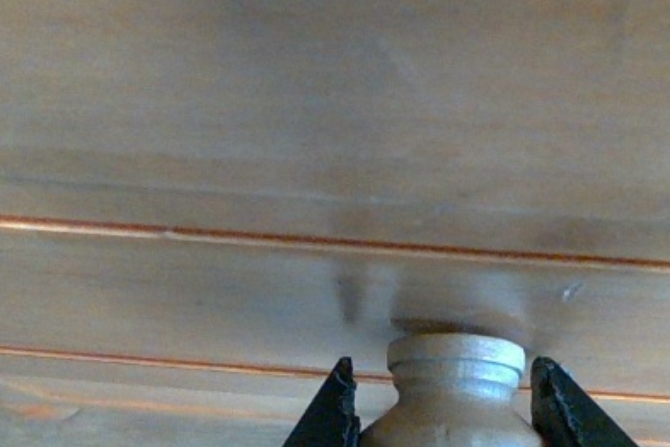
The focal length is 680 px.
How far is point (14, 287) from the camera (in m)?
0.08
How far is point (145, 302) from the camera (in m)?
0.09
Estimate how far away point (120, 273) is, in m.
0.07
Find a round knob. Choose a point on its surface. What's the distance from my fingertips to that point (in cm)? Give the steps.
Where the fingertips would meet: at (428, 379), depth ≈ 10.0 cm
Round knob: at (456, 420), depth ≈ 8.1 cm
Forward = object depth - fingertip depth = 8.1 - 10.0 = -1.9 cm
Right of the fingertips ≈ 0.2 cm
Down from the fingertips ≈ 0.1 cm
Straight-line distance = sqrt(forward^2 + right^2 + down^2) = sqrt((-1.9)^2 + 0.2^2 + 0.1^2) = 1.9 cm
